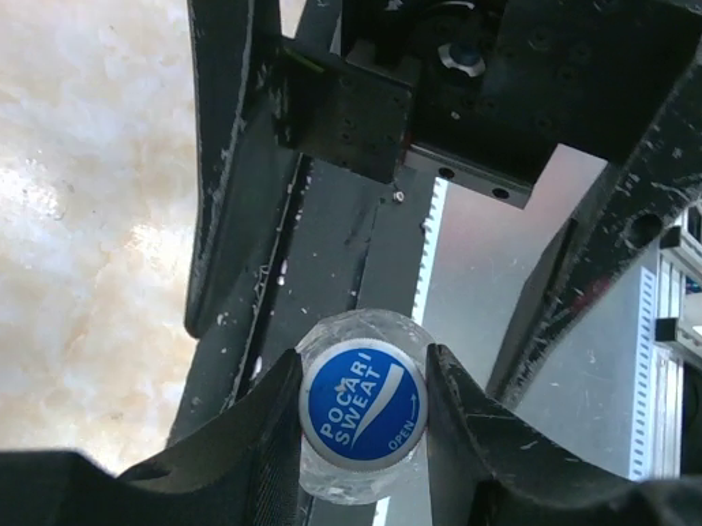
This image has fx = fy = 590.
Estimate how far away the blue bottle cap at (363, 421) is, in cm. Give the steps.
Real span ~ 2.9 cm
Endpoints: (363, 338), (363, 470)
Span in the image = 470 - 338 = 132 px
Distance from the camera = focal length * real span / span in the image = 590 * 2.9 / 132 = 13.0 cm
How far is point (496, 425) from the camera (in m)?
0.10
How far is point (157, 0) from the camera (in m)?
0.35
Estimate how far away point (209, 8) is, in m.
0.15
